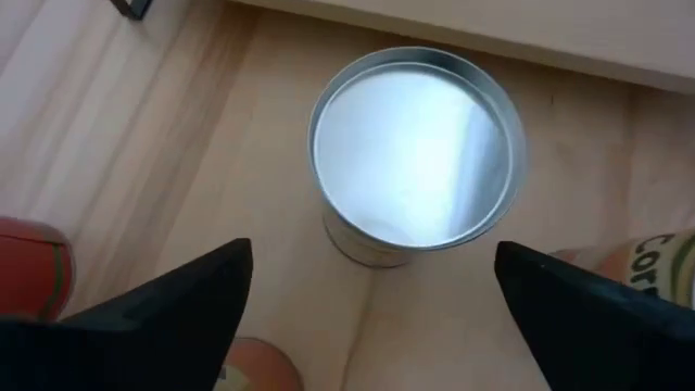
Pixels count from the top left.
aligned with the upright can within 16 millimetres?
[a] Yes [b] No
b
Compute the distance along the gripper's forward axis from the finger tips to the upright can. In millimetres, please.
14 millimetres
